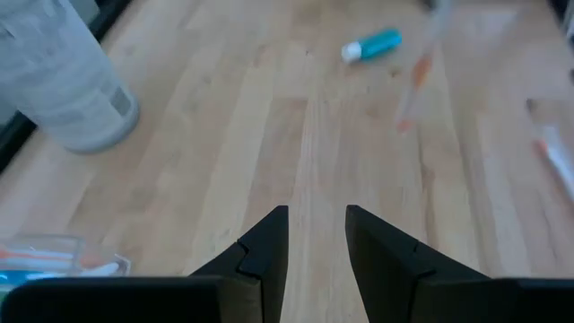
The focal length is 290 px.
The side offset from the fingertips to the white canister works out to 0.226 meters left.
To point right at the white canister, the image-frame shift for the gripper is up.
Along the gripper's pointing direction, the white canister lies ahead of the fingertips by 0.184 meters.
